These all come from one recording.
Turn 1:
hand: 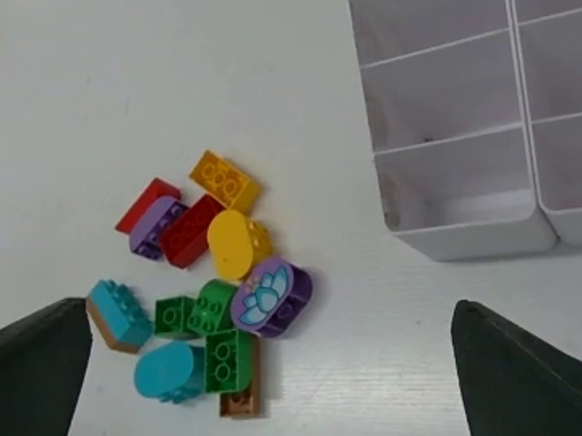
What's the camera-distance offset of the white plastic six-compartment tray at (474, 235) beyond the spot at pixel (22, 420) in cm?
28.1 cm.

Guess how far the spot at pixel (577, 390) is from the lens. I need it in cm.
9.1 cm.

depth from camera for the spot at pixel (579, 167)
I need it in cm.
40.0 cm.

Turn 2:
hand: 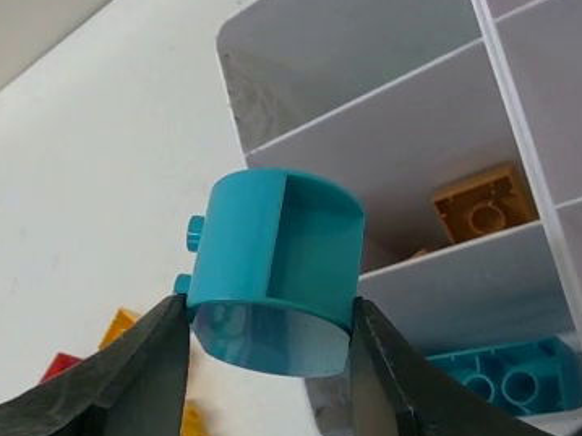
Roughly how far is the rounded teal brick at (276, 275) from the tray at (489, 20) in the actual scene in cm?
10.1 cm.

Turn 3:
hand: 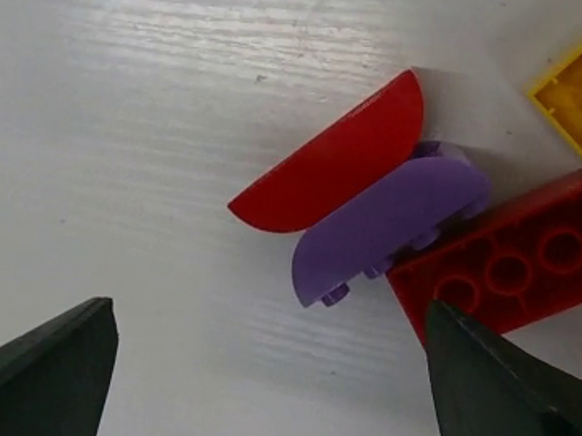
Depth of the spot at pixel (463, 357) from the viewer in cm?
11.6 cm.

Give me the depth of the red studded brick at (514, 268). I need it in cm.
18.3 cm.

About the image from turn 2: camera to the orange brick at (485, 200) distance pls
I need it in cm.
23.3 cm.

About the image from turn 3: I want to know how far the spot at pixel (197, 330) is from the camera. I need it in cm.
22.9 cm.

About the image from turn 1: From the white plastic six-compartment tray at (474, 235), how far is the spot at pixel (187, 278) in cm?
27.1 cm.

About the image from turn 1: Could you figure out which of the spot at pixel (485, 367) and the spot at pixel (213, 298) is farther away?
The spot at pixel (213, 298).

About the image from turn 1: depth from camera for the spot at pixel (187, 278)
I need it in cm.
56.6 cm.

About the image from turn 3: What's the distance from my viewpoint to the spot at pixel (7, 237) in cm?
23.6 cm.

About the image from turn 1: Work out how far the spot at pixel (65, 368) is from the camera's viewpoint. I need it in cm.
13.5 cm.

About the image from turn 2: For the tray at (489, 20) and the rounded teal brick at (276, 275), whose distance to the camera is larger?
The tray.

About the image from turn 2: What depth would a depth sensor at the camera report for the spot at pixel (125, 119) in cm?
56.0 cm.

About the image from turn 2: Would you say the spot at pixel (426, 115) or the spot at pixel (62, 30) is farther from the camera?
The spot at pixel (62, 30).

